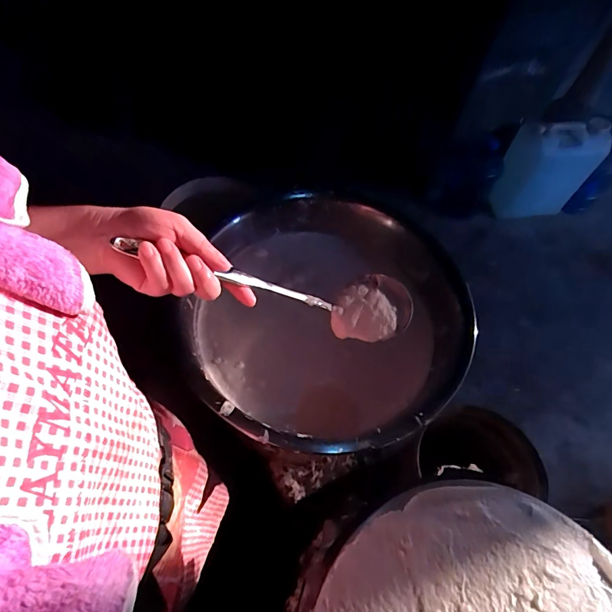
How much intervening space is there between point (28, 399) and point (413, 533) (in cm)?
42.1

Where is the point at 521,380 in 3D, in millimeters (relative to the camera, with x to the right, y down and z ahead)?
(842, 292, 1578)

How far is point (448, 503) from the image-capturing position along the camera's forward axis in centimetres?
48.4

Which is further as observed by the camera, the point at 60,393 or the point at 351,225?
the point at 351,225

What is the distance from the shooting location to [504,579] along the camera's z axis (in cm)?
44.5

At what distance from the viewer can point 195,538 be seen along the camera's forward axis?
0.643 m

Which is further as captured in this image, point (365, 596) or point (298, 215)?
point (298, 215)

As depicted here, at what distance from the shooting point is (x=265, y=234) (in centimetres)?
99.8

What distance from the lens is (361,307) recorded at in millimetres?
524

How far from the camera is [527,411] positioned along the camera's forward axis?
1501mm

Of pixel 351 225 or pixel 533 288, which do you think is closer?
pixel 351 225

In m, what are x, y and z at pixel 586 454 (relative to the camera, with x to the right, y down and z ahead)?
(1.189, 0.631, 1.707)

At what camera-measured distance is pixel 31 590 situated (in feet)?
0.533

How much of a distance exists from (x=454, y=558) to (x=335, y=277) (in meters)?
0.666

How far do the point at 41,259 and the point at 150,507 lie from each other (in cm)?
21.6

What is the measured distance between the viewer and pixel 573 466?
1.724 m

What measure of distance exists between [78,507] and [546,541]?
0.504 metres

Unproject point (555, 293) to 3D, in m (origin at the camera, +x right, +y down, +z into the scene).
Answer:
(1.102, -0.055, 1.779)

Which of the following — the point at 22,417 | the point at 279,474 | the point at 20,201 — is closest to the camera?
the point at 22,417

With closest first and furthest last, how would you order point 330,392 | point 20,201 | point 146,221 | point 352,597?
point 20,201 → point 146,221 → point 352,597 → point 330,392

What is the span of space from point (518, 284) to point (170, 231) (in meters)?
1.701

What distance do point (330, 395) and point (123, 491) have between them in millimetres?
510

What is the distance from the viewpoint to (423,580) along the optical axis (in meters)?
0.436
